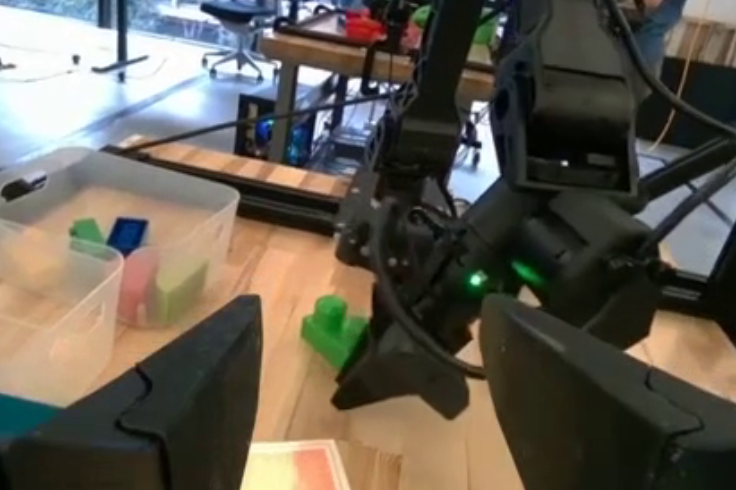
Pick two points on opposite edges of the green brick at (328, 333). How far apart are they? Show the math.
Real size ≈ 3.8 cm
Edges: (316, 349), (346, 314)
Size in pixels = √((346 − 316)² + (349 − 314)²) = 46 px
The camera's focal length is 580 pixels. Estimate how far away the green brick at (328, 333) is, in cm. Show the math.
Distance = focal length × real size ÷ size in pixels = 580 × 3.8 ÷ 46 = 47.9 cm
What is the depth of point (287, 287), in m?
0.556
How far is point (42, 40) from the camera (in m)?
4.741
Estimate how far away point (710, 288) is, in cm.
61.1
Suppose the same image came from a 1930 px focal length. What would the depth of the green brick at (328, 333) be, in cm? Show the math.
Distance = focal length × real size ÷ size in pixels = 1930 × 3.8 ÷ 46 = 159.4 cm
